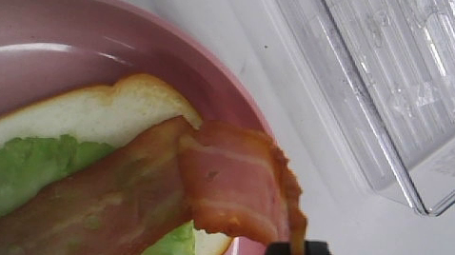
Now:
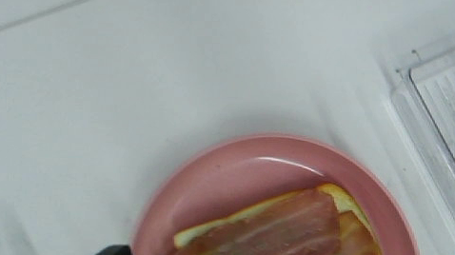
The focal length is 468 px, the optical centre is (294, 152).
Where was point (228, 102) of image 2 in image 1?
out of view
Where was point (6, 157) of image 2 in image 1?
out of view
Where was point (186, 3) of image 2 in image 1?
out of view
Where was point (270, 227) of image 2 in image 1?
[31, 157]
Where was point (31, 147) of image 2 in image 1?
out of view
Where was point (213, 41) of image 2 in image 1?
out of view
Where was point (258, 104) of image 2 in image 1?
out of view
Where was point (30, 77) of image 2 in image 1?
out of view
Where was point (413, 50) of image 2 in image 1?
out of view
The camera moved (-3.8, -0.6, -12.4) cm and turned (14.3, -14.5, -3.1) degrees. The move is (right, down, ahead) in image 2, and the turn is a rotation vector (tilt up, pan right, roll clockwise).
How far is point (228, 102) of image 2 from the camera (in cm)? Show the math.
In image 1: out of view, so can't triangulate
Depth by eye ≈ 36.9 cm
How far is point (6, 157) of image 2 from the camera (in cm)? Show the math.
In image 1: out of view, so can't triangulate
Depth by eye ≈ 33.4 cm
